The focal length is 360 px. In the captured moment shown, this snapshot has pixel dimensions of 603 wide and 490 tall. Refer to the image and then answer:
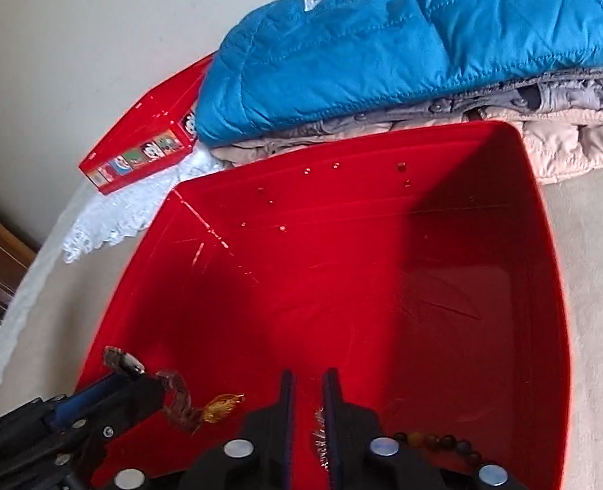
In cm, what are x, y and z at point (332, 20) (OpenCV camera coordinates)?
(2.5, -19.6, 26.2)

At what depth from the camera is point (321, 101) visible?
0.264 metres

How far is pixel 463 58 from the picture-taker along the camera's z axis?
20.6 centimetres

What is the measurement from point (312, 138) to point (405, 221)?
4.58 inches

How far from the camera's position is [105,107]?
0.673 m

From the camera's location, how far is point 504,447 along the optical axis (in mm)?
121

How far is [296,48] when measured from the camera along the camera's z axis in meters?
0.272

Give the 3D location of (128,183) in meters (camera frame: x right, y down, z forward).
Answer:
(-0.254, -0.097, 0.477)

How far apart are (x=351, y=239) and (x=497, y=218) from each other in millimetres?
100

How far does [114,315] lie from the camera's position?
8.31 inches

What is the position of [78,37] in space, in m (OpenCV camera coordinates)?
(-0.450, -0.444, 0.528)

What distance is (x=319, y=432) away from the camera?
16.8cm

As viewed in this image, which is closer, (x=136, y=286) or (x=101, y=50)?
(x=136, y=286)

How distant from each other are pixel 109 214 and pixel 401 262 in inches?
15.25

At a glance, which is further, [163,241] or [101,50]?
[101,50]

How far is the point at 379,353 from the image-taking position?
0.600ft

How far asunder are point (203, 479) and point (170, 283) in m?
0.220

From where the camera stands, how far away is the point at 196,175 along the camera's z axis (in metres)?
0.369

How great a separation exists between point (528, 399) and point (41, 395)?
1.522 feet

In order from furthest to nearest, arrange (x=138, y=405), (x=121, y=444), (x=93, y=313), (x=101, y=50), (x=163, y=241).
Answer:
(x=101, y=50)
(x=93, y=313)
(x=163, y=241)
(x=121, y=444)
(x=138, y=405)

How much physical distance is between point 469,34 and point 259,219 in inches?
8.56

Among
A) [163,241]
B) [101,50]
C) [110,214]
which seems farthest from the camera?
[101,50]

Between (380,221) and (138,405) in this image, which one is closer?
(138,405)
